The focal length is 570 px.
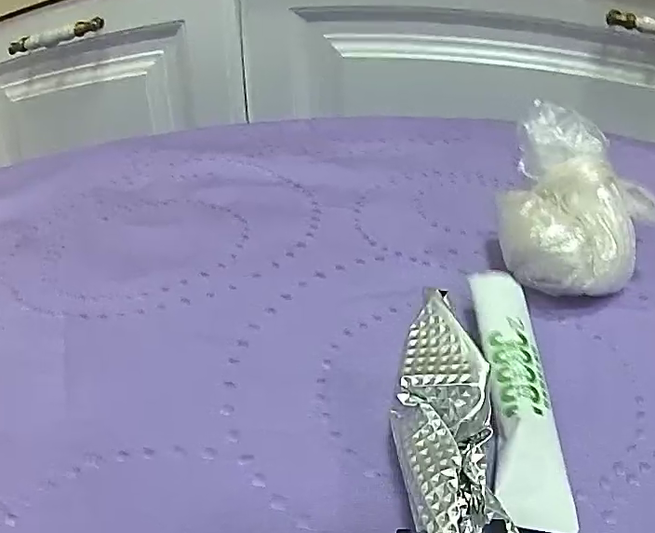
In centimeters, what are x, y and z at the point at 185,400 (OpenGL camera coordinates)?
(-4.6, -4.0, -17.6)

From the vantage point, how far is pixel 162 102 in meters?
0.574

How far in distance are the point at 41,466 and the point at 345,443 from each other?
0.099m

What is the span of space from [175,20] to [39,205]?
0.932 ft

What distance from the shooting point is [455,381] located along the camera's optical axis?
0.478ft

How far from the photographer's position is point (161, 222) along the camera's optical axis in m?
0.280

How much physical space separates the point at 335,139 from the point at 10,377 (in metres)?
0.230

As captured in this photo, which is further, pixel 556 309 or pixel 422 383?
pixel 556 309

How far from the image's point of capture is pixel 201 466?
6.03 inches

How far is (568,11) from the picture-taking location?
17.89 inches

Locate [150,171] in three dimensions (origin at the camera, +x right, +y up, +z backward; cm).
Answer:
(-10.9, 6.1, -33.7)

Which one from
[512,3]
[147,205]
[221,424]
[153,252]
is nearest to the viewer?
[221,424]

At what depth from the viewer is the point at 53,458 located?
160 mm

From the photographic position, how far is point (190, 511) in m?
0.141

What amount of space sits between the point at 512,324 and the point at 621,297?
61 mm

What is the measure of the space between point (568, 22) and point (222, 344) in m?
0.445

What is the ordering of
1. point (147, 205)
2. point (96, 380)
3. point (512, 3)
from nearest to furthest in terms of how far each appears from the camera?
point (96, 380) < point (147, 205) < point (512, 3)

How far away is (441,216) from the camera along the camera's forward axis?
262mm

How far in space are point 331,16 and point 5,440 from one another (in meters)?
0.461

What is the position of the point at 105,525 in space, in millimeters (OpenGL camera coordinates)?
(-65, -66, -139)

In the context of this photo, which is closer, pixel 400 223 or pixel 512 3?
pixel 400 223

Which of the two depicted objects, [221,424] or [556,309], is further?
[556,309]

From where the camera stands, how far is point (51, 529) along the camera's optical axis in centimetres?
13.8
